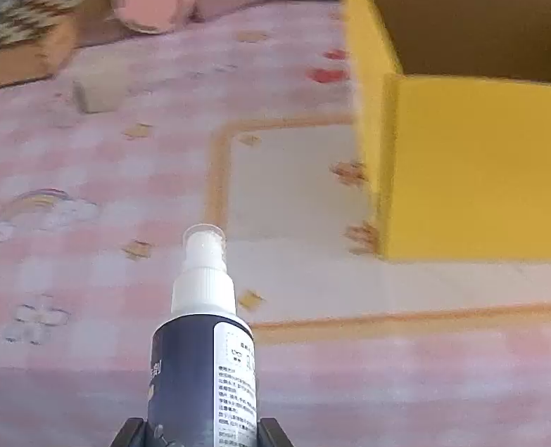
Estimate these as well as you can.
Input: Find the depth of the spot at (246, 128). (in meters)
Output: Approx. 0.418 meters.
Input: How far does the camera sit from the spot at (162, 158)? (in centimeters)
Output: Approx. 39.7 centimeters.
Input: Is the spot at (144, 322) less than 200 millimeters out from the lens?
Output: No.
